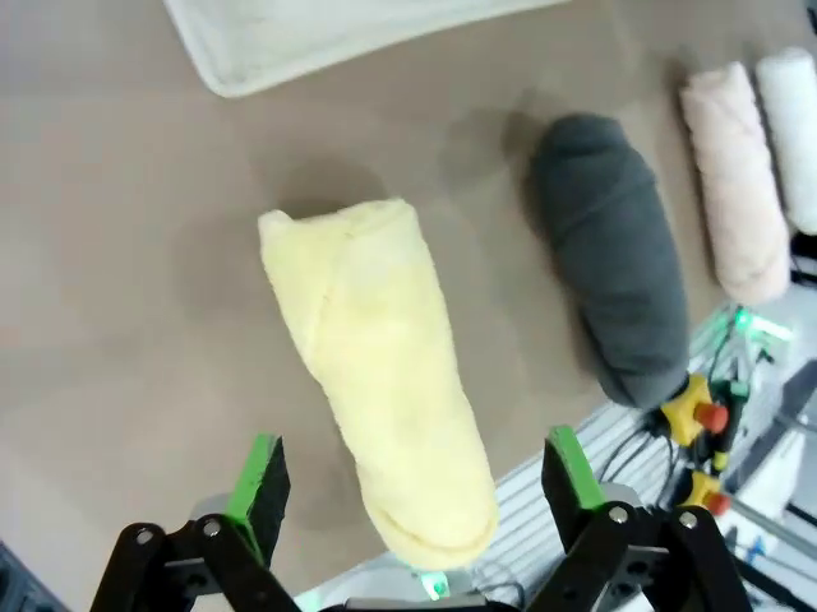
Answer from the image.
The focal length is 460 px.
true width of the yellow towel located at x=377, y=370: 68 mm
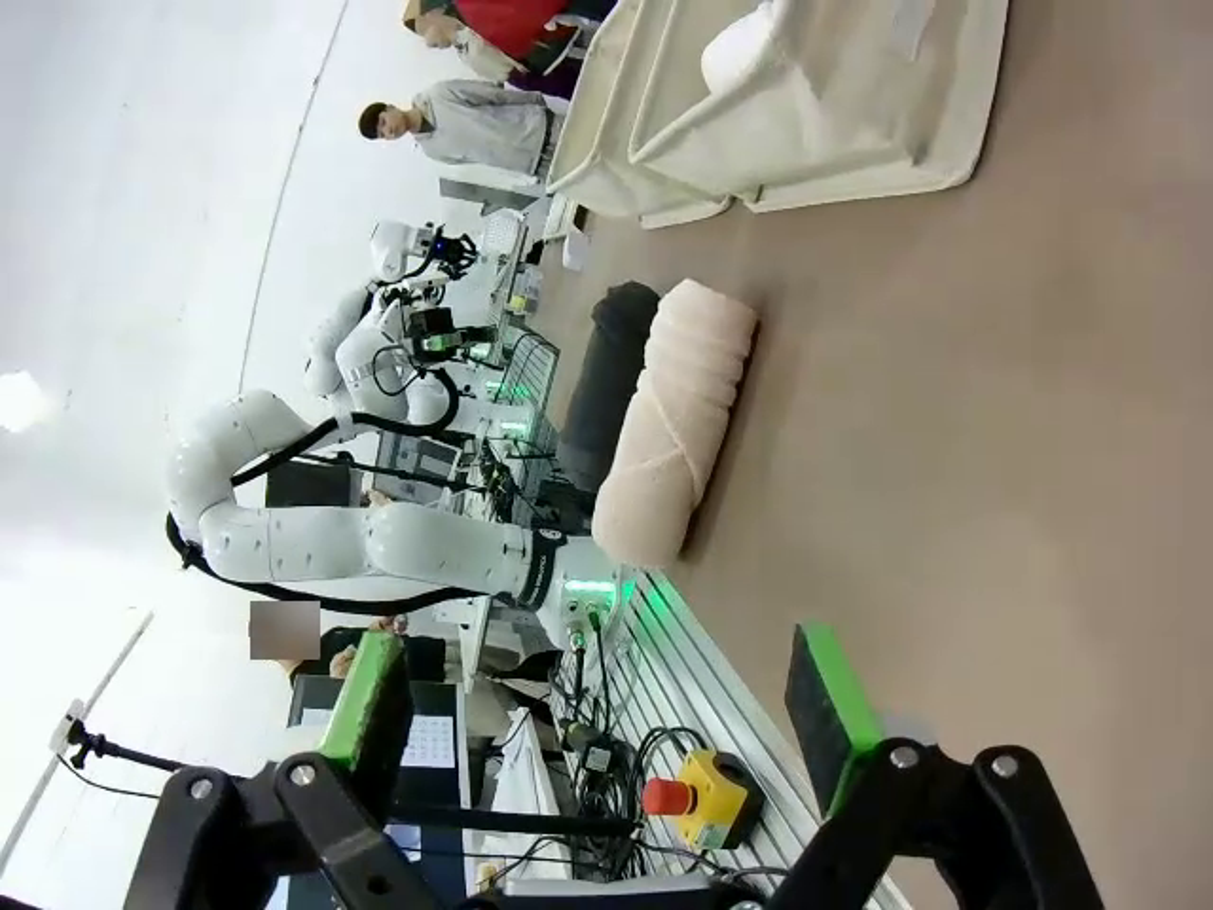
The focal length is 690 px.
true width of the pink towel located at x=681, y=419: 78 mm
